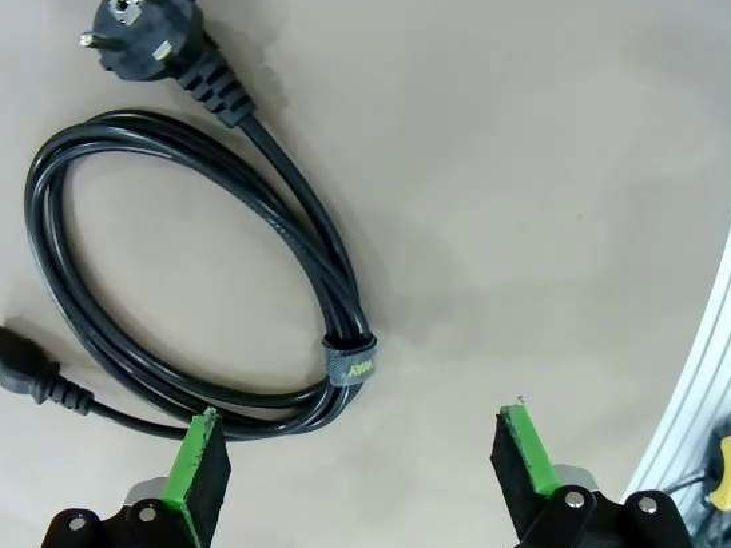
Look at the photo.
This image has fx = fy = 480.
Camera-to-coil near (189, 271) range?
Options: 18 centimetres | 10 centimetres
18 centimetres
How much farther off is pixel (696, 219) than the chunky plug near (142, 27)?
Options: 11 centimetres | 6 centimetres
6 centimetres
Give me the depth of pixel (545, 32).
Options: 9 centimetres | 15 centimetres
15 centimetres
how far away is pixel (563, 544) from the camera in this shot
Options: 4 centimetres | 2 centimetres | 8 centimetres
8 centimetres
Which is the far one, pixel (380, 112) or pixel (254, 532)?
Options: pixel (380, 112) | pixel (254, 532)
pixel (254, 532)
